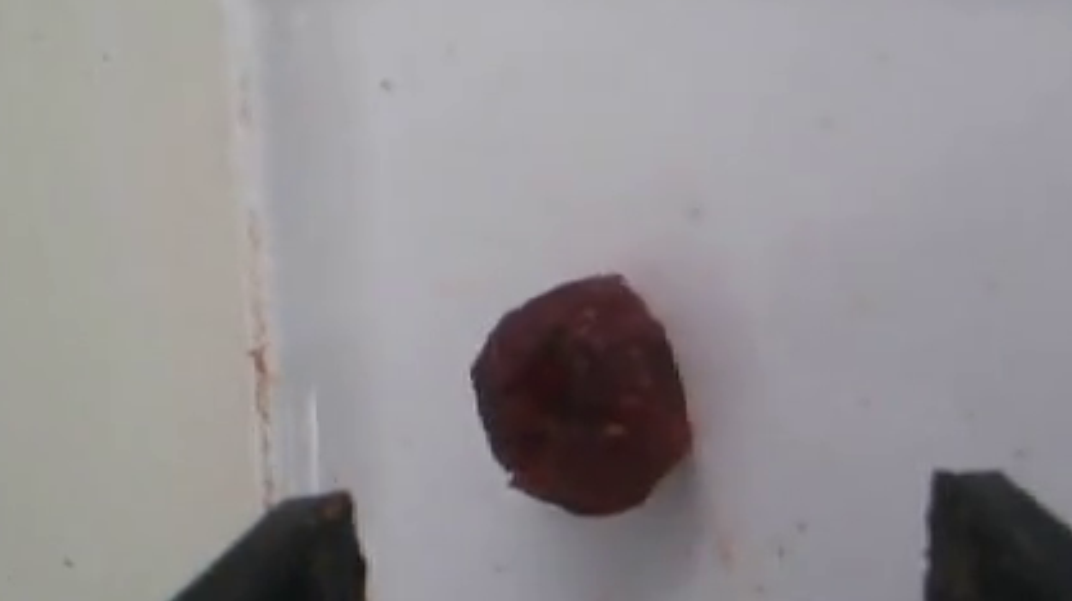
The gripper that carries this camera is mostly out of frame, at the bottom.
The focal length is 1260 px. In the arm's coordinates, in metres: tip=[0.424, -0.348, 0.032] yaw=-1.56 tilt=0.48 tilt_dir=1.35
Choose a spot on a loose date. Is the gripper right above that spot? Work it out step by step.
Loose date: pixel (582, 394)
Going straight down, the gripper lands at: (804, 405)
Error right in the picture ≈ -0.023 m
Error up in the picture ≈ 0.003 m
Picture right, in the arm's axes = (cos(yaw), sin(yaw)) = (cos(-1.56), sin(-1.56)) = (0.011, -1.000)
Picture up, in the arm's axes = (-sin(yaw), cos(yaw)) = (1.000, 0.011)
Move = error right × picture right + error up × picture up = -0.023 × (0.011, -1.000) + 0.003 × (1.000, 0.011) = (0.003, 0.023) m
Target = tip + move = (0.424, -0.348) + (0.003, 0.023) = (0.427, -0.325) m
Distance to move = √(0.003² + 0.023²) = 0.023 m
Lined up (within 0.02 m)? 0.023 ≥ 0.02, so no
